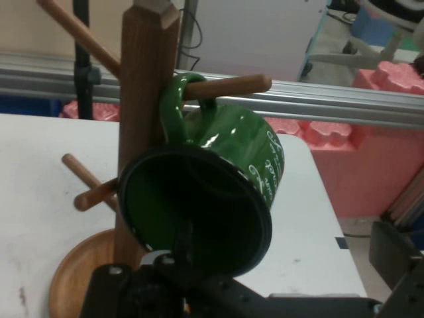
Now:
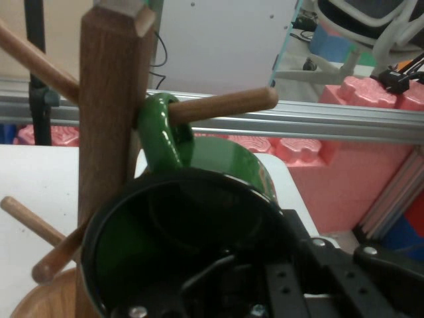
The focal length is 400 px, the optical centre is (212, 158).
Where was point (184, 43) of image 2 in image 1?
[219, 26]
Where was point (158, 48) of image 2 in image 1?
[193, 32]
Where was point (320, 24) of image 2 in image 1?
[363, 7]
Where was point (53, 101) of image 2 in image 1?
[95, 80]
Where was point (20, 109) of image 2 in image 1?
[66, 86]
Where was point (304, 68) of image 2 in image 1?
[344, 51]
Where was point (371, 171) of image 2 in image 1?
[402, 157]
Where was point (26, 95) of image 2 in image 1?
[72, 73]
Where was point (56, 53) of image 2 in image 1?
[99, 35]
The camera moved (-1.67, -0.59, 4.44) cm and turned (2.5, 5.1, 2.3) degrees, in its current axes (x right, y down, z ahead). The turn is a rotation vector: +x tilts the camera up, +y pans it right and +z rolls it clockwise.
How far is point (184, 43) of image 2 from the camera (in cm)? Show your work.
In image 1: (219, 26)
Lens distortion: small
Corrected for the turn = (219, 26) rotated by (-2.5, -5.1, -2.3) degrees = (179, 45)
Shift in x = 179 - 184 = -5 px, too small to triangulate
Estimated depth ≈ 95.1 cm
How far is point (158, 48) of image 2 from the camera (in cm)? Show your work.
In image 1: (193, 32)
Lens distortion: small
Corrected for the turn = (193, 32) rotated by (-2.5, -5.1, -2.3) degrees = (153, 52)
Shift in x = 153 - 158 = -5 px, too small to triangulate
Estimated depth ≈ 94.5 cm
